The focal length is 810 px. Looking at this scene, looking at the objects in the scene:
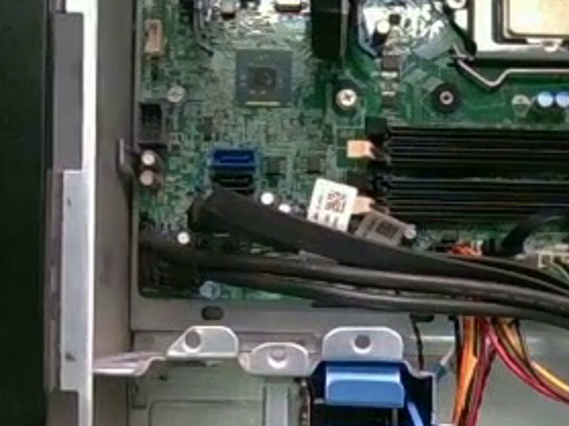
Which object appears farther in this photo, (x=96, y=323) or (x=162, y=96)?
(x=162, y=96)

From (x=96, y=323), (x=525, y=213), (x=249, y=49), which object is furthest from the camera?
(x=249, y=49)

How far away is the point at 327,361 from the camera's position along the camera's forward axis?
17.3 cm

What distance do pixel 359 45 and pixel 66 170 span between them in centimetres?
18.2

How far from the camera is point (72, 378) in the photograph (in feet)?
0.53

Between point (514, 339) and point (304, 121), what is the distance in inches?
4.79

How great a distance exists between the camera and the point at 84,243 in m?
0.17

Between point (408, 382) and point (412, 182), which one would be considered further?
point (412, 182)

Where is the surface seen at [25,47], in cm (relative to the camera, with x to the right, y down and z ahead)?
(-5.0, -3.1, 16.4)

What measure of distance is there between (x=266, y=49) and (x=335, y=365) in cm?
18.3

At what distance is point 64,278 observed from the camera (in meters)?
0.16

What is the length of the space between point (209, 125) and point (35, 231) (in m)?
0.17

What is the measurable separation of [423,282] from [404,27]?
0.13 meters

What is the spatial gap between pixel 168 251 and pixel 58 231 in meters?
0.12

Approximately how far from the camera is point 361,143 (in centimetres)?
30.2

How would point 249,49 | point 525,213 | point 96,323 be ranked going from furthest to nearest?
point 249,49, point 525,213, point 96,323

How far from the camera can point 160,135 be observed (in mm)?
317

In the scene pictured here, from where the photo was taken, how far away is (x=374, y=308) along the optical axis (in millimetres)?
244

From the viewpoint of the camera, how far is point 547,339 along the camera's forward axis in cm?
32.5

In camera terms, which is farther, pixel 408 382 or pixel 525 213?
pixel 525 213

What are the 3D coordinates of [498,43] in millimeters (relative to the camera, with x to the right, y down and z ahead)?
(84, -65, 322)

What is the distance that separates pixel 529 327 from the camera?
325 millimetres

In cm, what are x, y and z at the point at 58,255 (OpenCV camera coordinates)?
(-4.5, 0.9, 16.4)
